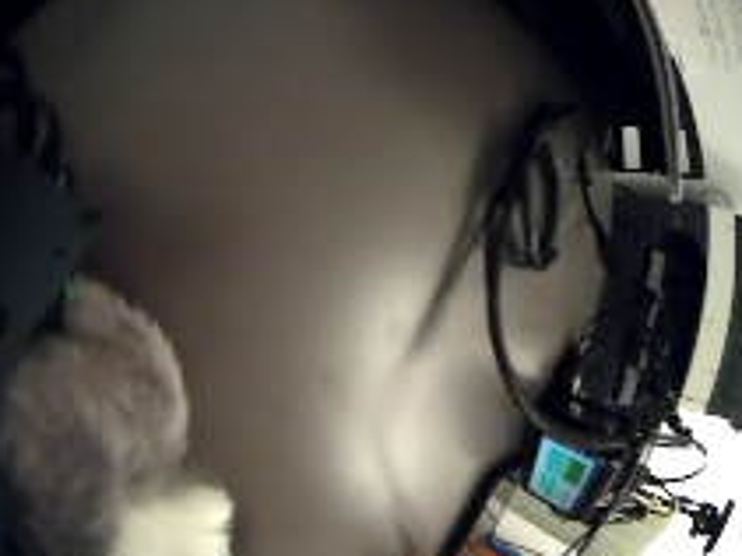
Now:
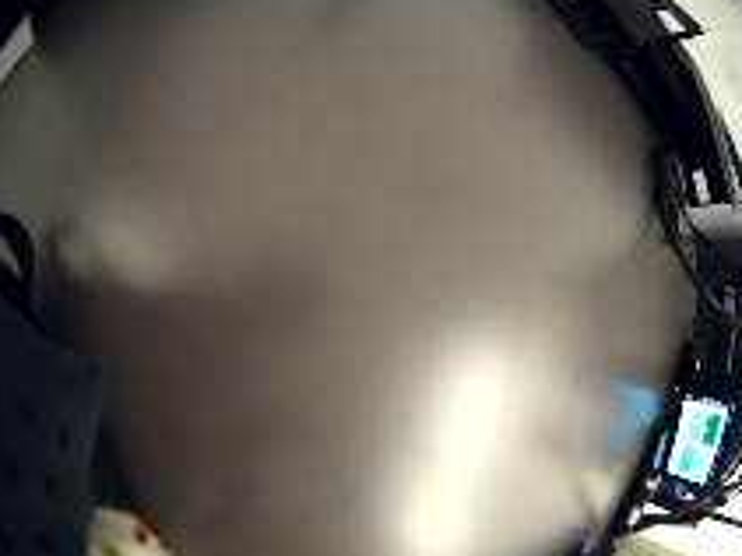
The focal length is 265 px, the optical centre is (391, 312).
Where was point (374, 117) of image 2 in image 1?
out of view
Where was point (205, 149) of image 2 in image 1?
out of view
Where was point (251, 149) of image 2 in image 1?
out of view
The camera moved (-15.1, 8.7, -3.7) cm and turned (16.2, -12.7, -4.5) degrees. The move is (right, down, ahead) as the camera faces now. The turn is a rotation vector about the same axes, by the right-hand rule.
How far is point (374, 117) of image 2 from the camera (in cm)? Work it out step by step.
Match in image 1: out of view, so can't triangulate
Depth ≈ 5.4 cm
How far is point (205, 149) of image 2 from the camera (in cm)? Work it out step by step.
Match in image 1: out of view, so can't triangulate
Depth ≈ 4.6 cm
